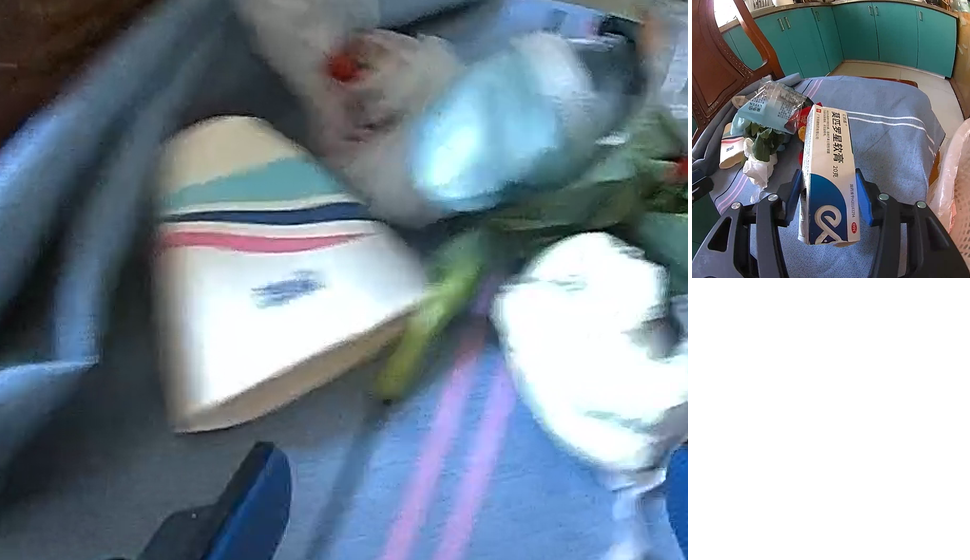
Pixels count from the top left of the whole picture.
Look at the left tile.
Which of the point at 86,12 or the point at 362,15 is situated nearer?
the point at 86,12

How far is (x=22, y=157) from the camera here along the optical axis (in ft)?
0.501

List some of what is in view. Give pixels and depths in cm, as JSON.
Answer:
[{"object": "flattened paper cup", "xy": [270, 292], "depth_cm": 19.0}, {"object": "crumpled white tissue", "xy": [608, 345], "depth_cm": 16.8}]

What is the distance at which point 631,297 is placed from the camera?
16.7cm

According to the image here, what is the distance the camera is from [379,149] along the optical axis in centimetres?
21.9

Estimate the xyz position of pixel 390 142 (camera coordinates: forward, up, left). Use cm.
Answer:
(21.7, 4.7, -1.5)

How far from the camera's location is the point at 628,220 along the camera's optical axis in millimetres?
178

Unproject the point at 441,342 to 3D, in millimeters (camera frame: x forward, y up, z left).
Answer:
(213, -21, -32)

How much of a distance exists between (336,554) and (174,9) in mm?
176

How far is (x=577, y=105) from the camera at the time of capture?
0.169m

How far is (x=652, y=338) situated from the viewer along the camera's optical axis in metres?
0.164

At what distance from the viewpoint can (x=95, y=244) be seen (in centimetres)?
16.5

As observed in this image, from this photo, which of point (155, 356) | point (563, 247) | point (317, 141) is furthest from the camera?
point (317, 141)

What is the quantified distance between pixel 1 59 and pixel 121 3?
5.6cm

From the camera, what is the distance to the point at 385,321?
7.55 inches

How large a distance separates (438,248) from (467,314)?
0.031 m

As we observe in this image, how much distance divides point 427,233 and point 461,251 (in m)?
0.043

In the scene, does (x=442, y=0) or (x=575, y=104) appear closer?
(x=575, y=104)
